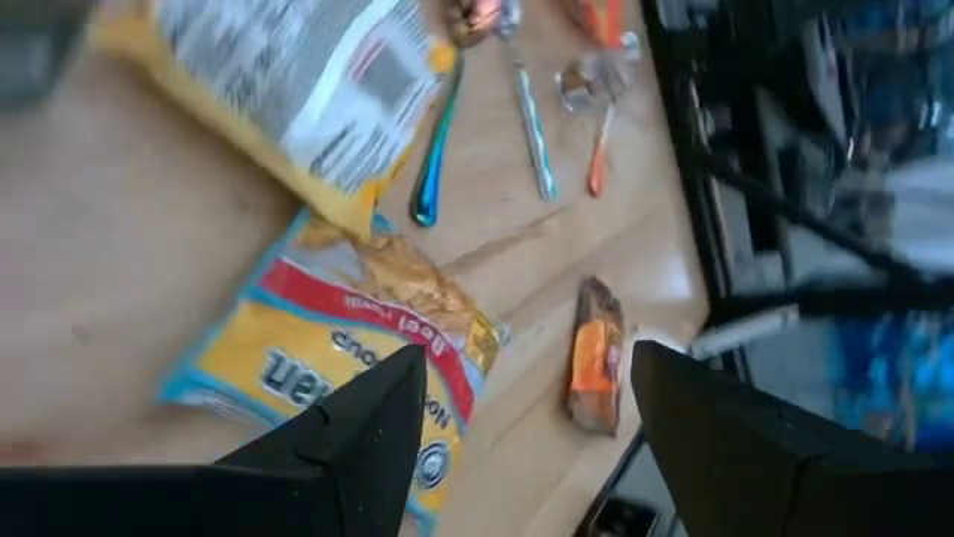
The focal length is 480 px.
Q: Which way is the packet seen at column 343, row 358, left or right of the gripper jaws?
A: left
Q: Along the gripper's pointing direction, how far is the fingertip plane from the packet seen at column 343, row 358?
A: 7.6 centimeters
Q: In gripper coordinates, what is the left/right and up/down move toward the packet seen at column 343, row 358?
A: left 6.6 centimeters, down 4.4 centimeters
